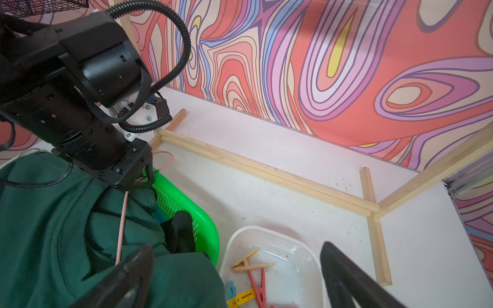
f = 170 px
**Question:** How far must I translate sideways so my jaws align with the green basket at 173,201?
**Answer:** 125mm left

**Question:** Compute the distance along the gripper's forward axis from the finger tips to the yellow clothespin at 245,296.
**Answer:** around 101mm

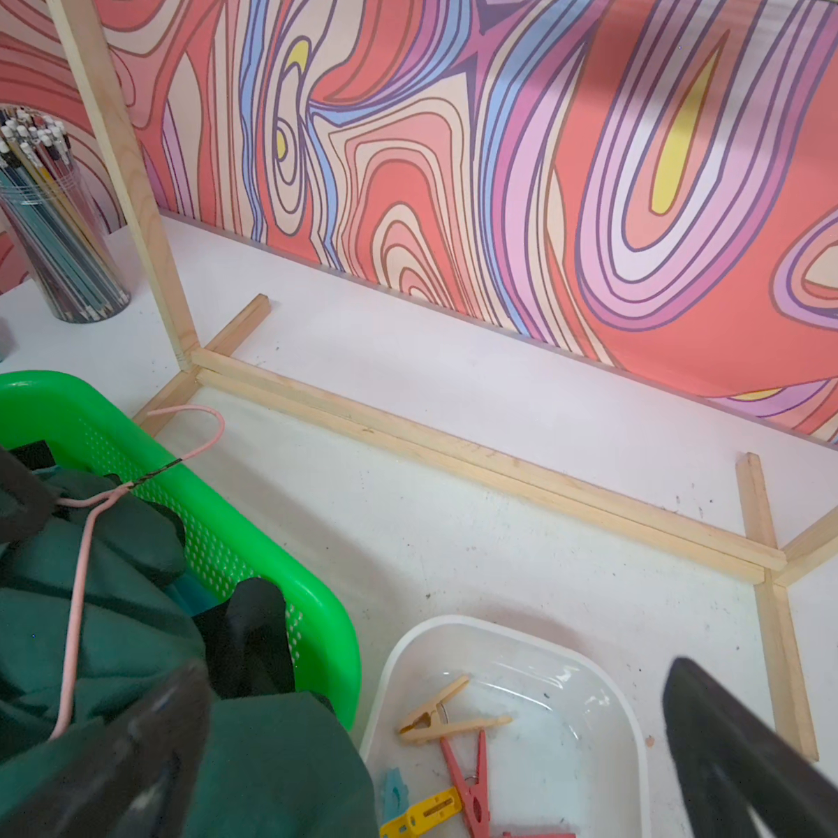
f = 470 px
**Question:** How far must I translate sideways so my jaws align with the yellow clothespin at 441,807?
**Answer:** 4mm left

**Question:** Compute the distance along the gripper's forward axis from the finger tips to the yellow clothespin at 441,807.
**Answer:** around 100mm

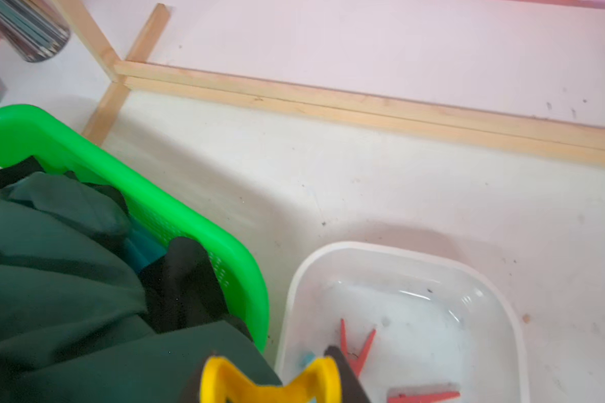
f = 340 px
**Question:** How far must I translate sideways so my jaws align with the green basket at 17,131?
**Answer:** 288mm left

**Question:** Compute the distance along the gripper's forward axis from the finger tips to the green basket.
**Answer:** around 289mm

